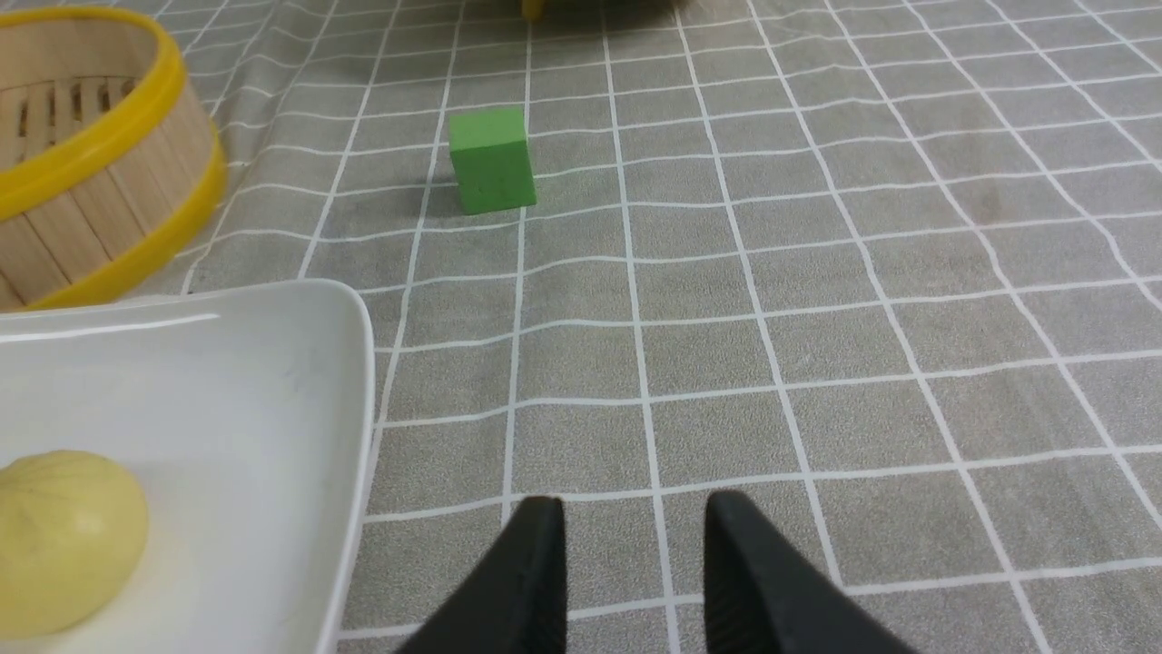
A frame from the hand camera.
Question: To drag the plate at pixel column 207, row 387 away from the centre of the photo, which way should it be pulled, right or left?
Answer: left

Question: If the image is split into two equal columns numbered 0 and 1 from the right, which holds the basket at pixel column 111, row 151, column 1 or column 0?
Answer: column 1

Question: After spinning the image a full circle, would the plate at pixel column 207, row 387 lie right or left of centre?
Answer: left

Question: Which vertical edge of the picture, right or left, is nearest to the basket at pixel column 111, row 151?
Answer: left

